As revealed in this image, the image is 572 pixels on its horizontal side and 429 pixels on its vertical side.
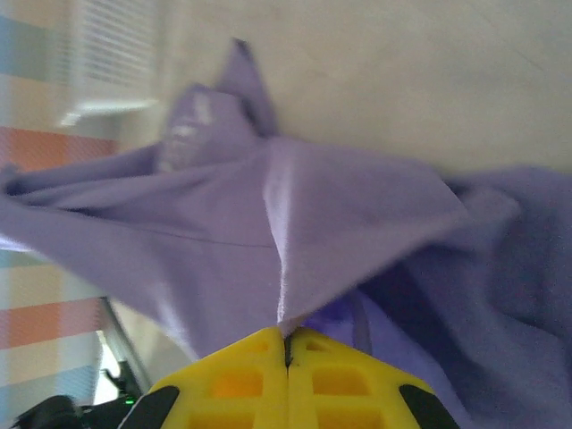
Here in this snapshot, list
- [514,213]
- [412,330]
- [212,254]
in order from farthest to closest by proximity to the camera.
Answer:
[212,254] > [412,330] > [514,213]

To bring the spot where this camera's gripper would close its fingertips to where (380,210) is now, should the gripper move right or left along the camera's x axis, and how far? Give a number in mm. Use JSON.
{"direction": "right", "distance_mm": 47}

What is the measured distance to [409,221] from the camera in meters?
0.16

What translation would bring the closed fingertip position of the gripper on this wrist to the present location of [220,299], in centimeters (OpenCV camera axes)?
(-4.9, 3.0, 17.9)

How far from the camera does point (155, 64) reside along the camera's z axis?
482 millimetres

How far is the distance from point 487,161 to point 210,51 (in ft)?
1.02

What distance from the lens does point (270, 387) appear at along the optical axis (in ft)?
0.21

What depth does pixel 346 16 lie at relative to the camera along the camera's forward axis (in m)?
0.23

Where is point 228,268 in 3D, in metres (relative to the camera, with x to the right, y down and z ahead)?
(-0.042, 0.041, 0.274)

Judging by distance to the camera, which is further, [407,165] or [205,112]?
[205,112]

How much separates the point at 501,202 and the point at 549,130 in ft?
0.12

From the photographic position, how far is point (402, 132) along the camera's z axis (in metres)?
0.20

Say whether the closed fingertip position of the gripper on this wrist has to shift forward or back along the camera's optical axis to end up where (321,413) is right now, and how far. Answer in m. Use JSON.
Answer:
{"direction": "back", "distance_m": 0.036}

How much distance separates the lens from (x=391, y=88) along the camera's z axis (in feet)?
0.66

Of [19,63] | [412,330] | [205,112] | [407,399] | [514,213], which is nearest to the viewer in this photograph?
[407,399]

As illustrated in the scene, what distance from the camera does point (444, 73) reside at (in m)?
0.18

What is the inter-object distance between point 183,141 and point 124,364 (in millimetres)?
471

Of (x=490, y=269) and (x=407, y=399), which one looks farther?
(x=490, y=269)

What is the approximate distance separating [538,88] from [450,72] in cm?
4.1

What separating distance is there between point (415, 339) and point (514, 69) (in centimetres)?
13.1

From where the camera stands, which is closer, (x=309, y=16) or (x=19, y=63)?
(x=309, y=16)

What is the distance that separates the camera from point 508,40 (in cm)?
15.5

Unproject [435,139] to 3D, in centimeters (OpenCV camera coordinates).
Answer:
(8.0, -3.9, 18.1)

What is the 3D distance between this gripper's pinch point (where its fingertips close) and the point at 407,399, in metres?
0.04

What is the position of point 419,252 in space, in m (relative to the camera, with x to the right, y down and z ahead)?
(0.066, 0.018, 0.168)

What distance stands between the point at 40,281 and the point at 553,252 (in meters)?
0.82

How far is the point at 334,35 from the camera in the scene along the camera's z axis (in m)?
0.24
